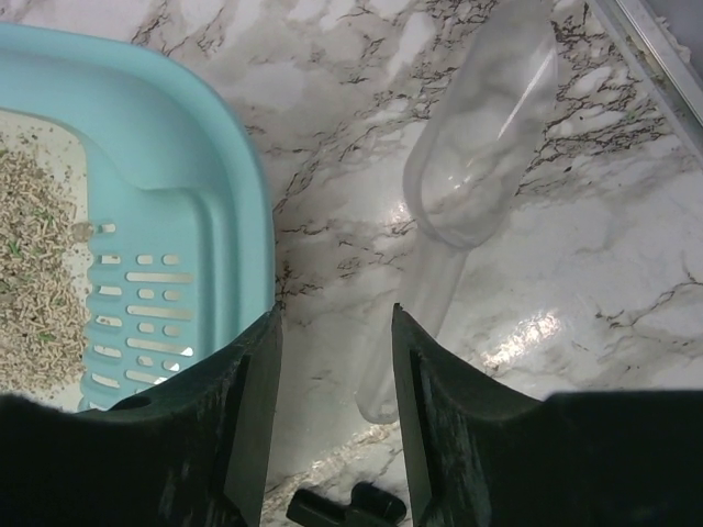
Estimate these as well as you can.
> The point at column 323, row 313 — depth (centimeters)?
27.1 cm
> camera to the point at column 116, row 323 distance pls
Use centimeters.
17.7 cm
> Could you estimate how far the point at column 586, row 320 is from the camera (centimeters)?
24.9 cm
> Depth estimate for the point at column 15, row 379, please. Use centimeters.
30.4 cm
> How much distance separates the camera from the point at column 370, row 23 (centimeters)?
25.7 cm
